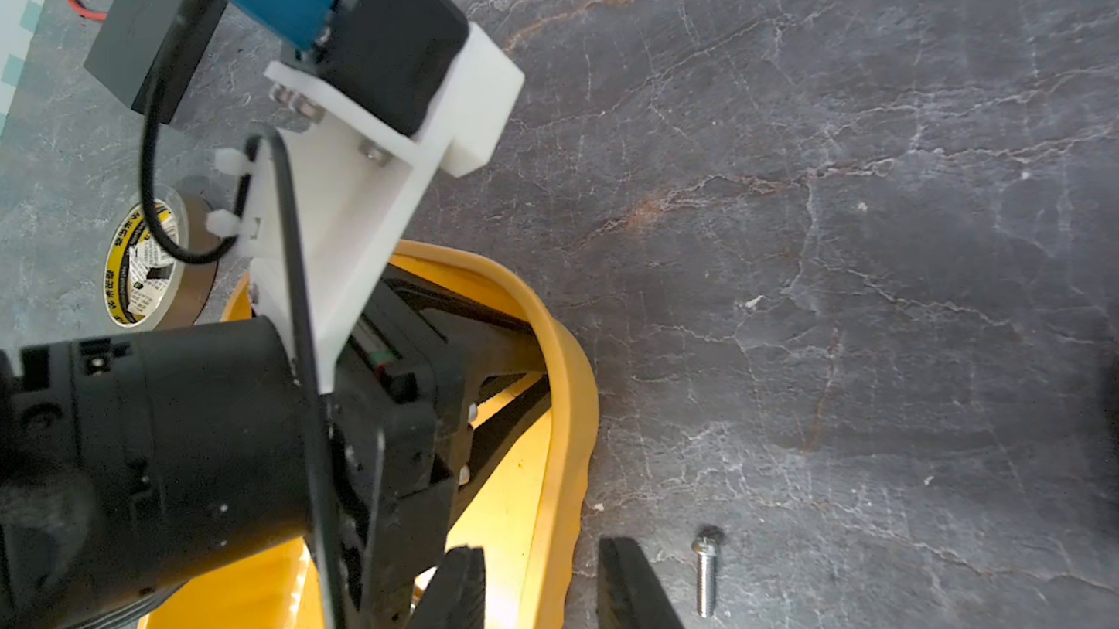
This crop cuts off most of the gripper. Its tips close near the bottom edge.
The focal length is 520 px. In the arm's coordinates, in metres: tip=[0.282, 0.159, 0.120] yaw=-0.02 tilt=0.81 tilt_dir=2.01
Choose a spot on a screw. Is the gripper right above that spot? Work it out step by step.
Screw: at (704, 544)
Where the gripper would land: (670, 508)
Offset right in the image ~ 0.013 m
Offset up in the image ~ -0.010 m
Image right, in the arm's axes = (cos(yaw), sin(yaw)) = (cos(-0.02), sin(-0.02)) = (1.000, -0.020)
Image up, in the arm's axes = (-sin(yaw), cos(yaw)) = (0.020, 1.000)
Move = offset right * image right + offset up * image up = 0.013 * (1.000, -0.020) + (-0.010) * (0.020, 1.000) = (0.013, -0.010) m
Goal = tip + move = (0.282, 0.159) + (0.013, -0.010) = (0.295, 0.149) m
Length of the move = sqrt(0.013**2 + (-0.010)**2) = 0.016 m
Lined up (within 0.02 m)? 0.016 < 0.02, so yes
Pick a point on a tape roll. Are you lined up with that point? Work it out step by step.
Tape roll: at (158, 290)
Where the gripper would land: (670, 508)
Offset right in the image ~ -0.319 m
Offset up in the image ~ 0.106 m
Image right, in the arm's axes = (cos(yaw), sin(yaw)) = (cos(-0.02), sin(-0.02)) = (1.000, -0.020)
Image up, in the arm's axes = (-sin(yaw), cos(yaw)) = (0.020, 1.000)
Move = offset right * image right + offset up * image up = -0.319 * (1.000, -0.020) + 0.106 * (0.020, 1.000) = (-0.317, 0.112) m
Goal = tip + move = (0.282, 0.159) + (-0.317, 0.112) = (-0.035, 0.271) m
Length of the move = sqrt((-0.317)**2 + 0.112**2) = 0.336 m
Lined up (within 0.02 m)? 0.336 >= 0.02, so no
